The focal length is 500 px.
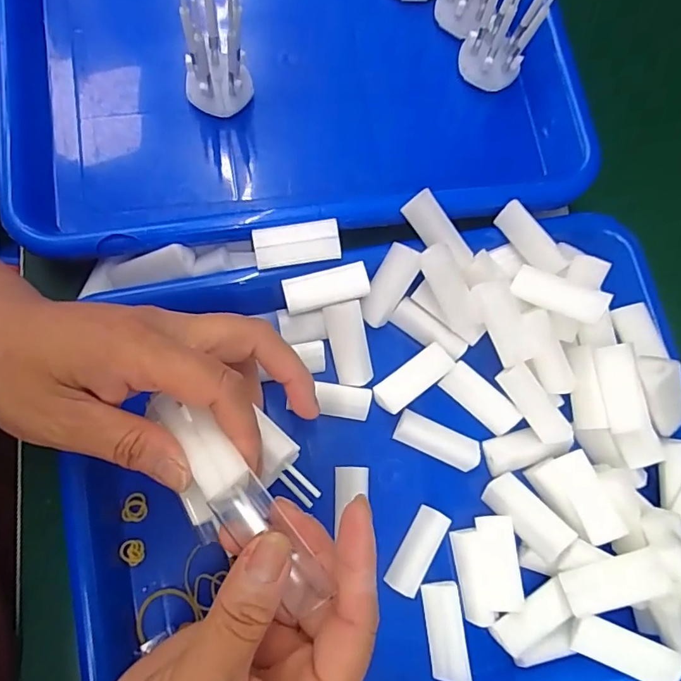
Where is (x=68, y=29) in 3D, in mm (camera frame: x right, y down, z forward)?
(-169, -191, 313)

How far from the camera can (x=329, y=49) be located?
332 mm

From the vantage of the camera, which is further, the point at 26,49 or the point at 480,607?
the point at 26,49

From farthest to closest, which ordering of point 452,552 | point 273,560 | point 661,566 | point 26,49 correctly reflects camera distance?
point 26,49 > point 452,552 > point 661,566 > point 273,560

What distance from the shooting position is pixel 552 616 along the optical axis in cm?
25.0

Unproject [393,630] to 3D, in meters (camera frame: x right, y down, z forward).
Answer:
(0.027, 0.153, 0.254)

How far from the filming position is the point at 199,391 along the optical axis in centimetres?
17.7

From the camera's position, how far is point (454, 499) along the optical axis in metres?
0.274

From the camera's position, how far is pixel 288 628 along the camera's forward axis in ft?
0.630

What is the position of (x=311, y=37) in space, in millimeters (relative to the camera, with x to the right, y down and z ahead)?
(-20, -192, 332)

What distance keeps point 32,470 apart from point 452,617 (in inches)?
9.24

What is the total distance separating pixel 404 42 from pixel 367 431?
25.3 cm

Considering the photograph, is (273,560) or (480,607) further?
(480,607)

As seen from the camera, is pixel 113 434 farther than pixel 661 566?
No

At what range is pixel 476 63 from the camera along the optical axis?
0.328 meters

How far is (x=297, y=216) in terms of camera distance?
0.270 metres

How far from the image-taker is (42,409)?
6.73 inches

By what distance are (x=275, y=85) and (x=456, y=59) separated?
118 millimetres

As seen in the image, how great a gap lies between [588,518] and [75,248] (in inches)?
11.69

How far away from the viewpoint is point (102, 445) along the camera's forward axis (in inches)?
7.02

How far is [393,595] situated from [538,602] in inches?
2.89

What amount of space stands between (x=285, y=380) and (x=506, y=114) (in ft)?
0.794

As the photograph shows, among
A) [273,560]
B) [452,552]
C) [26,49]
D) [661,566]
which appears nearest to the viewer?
[273,560]
